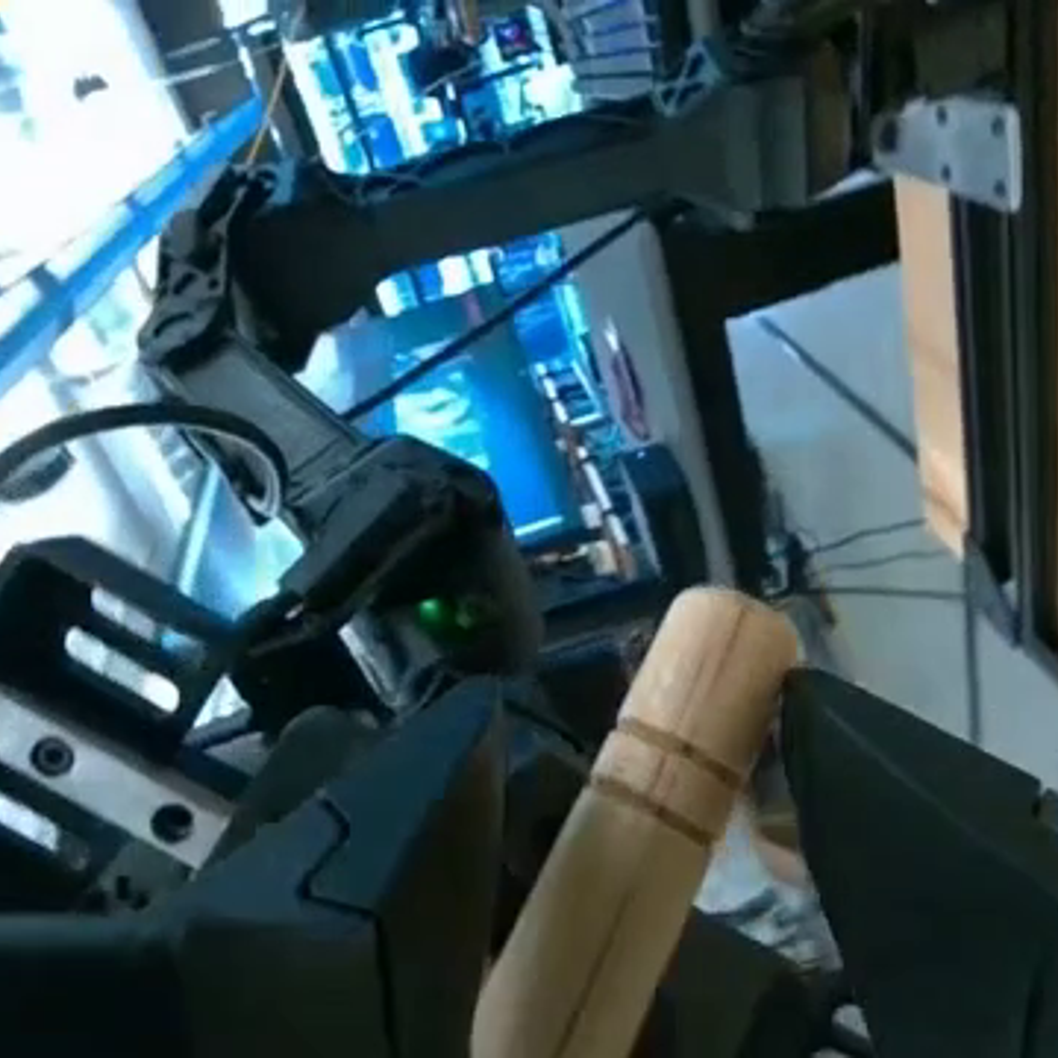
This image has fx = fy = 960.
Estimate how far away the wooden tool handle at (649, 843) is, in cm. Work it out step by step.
Actual size ≈ 1.5 cm
Endpoints: (575, 810), (704, 867)
Size in pixels = √((704 − 575)² + (867 − 810)²) = 141 px
Distance from the camera = focal length × actual size / size in pixels = 960 × 1.5 / 141 = 10.2 cm
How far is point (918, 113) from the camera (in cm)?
52.5
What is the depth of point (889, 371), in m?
2.916
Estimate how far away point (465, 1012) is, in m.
0.085
